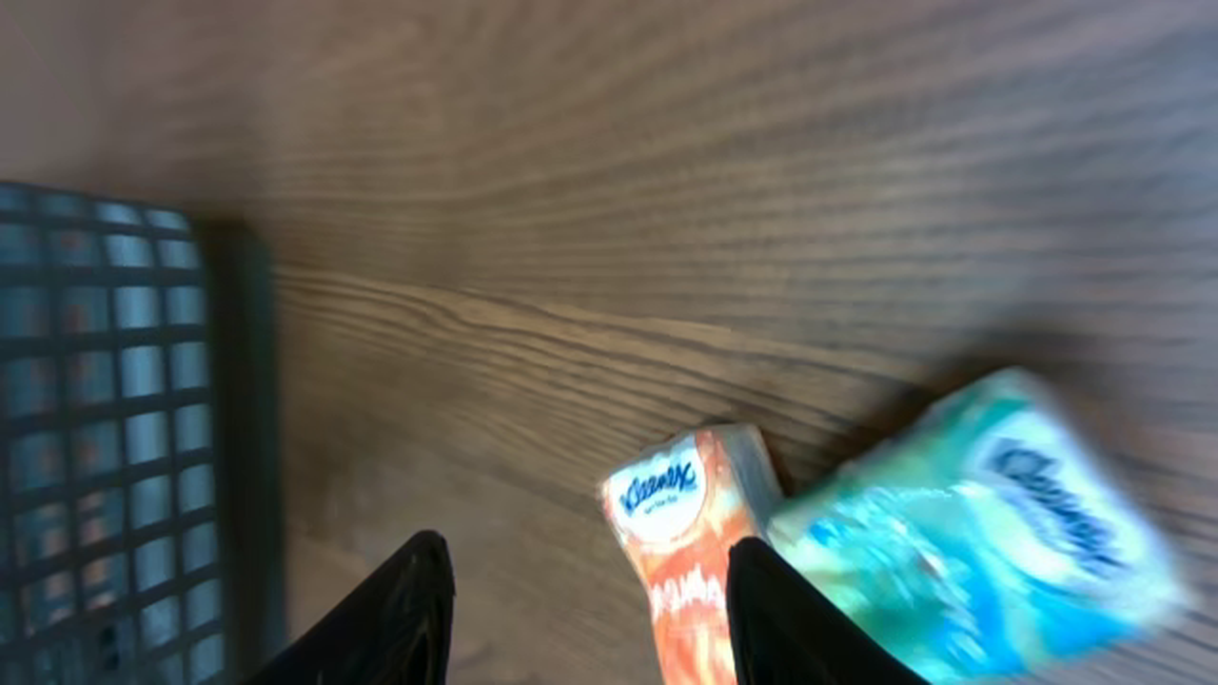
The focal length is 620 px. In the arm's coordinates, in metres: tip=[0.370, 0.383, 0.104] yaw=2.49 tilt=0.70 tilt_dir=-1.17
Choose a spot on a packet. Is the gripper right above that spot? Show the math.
Packet: at (691, 497)
Going straight down, the gripper lands at: (824, 428)
Offset right in the picture ≈ -0.028 m
Offset up in the picture ≈ -0.019 m
Picture right, in the arm's axes = (cos(yaw), sin(yaw)) = (cos(2.49), sin(2.49)) = (-0.795, 0.606)
Picture up, in the arm's axes = (-sin(yaw), cos(yaw)) = (-0.606, -0.795)
Move = offset right × picture right + offset up × picture up = -0.028 × (-0.795, 0.606) + (-0.019) × (-0.606, -0.795) = (0.034, -0.002) m
Target = tip + move = (0.370, 0.383) + (0.034, -0.002) = (0.404, 0.381) m
Distance to move = √(0.034² + (-0.002)²) = 0.034 m
Lined up (within 0.02 m)? 0.034 ≥ 0.02, so no
